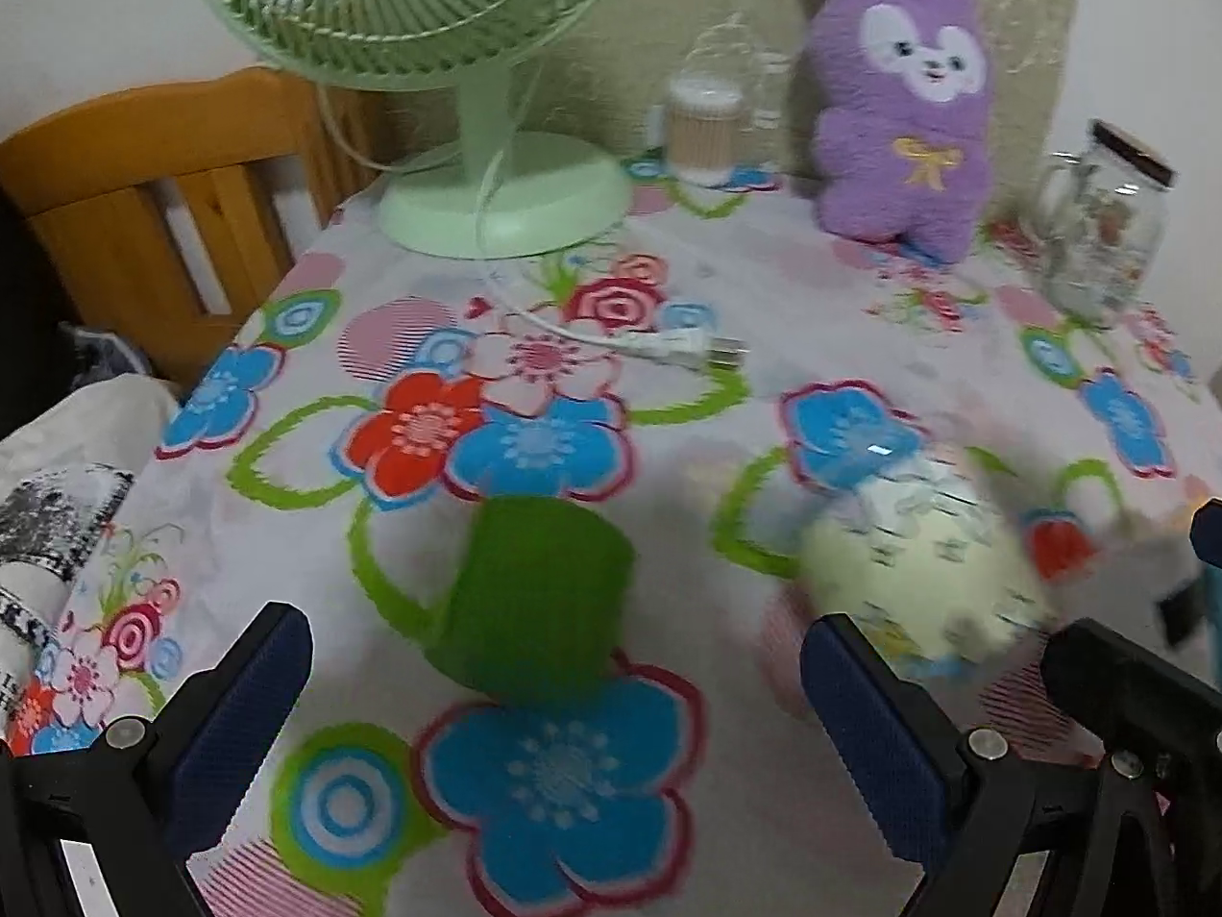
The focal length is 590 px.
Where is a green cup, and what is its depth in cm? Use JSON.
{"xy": [537, 602], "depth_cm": 14.4}
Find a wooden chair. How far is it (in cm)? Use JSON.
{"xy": [162, 193], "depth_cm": 50.0}
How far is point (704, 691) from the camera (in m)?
0.17
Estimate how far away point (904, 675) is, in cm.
12.3
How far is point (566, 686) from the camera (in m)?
0.14
